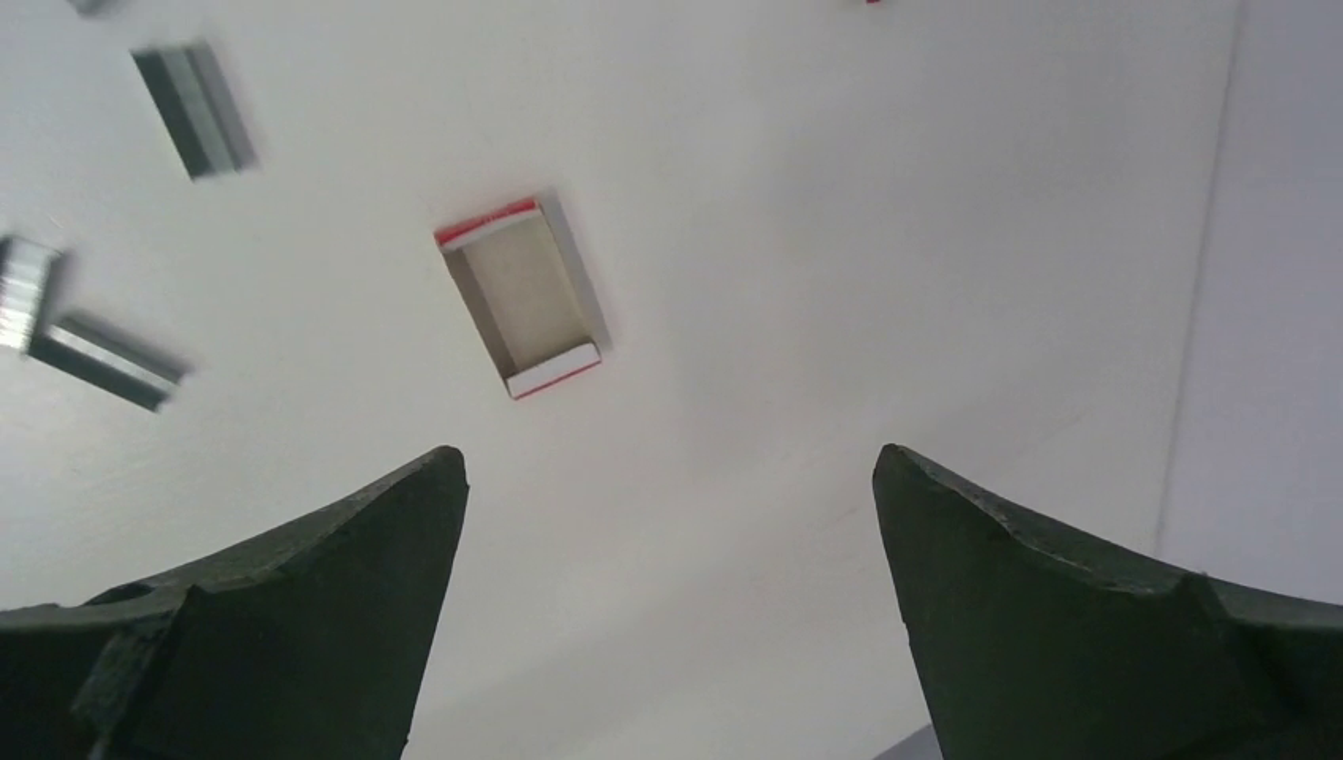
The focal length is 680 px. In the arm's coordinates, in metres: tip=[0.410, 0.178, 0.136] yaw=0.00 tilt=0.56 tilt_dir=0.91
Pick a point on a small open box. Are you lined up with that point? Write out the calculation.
Small open box: pixel (525, 295)
Going straight down, the gripper lands at: (546, 284)
Offset right in the picture ≈ -0.008 m
Offset up in the picture ≈ -0.004 m
Picture right, in the arm's axes = (cos(yaw), sin(yaw)) = (cos(0.00), sin(0.00)) = (1.000, 0.000)
Picture up, in the arm's axes = (-sin(yaw), cos(yaw)) = (0.000, 1.000)
Move = offset right · picture right + offset up · picture up = -0.008 · (1.000, 0.000) + (-0.004) · (0.000, 1.000) = (-0.008, -0.004) m
New position = tip + move = (0.410, 0.178) + (-0.008, -0.004) = (0.402, 0.174) m
Length of the move = √((-0.008)² + (-0.004)²) = 0.009 m
Lined up (within 0.02 m)? 0.009 < 0.02, so yes
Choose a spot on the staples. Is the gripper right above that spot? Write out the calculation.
Staples: pixel (195, 108)
Going straight down, the gripper lands at: (546, 284)
Offset right in the picture ≈ -0.098 m
Offset up in the picture ≈ 0.065 m
Picture right, in the arm's axes = (cos(yaw), sin(yaw)) = (cos(0.00), sin(0.00)) = (1.000, 0.000)
Picture up, in the arm's axes = (-sin(yaw), cos(yaw)) = (0.000, 1.000)
Move = offset right · picture right + offset up · picture up = -0.098 · (1.000, 0.000) + 0.065 · (0.000, 1.000) = (-0.098, 0.065) m
New position = tip + move = (0.410, 0.178) + (-0.098, 0.065) = (0.312, 0.243) m
Length of the move = √((-0.098)² + 0.065²) = 0.118 m
Lined up (within 0.02 m)? 0.118 ≥ 0.02, so no
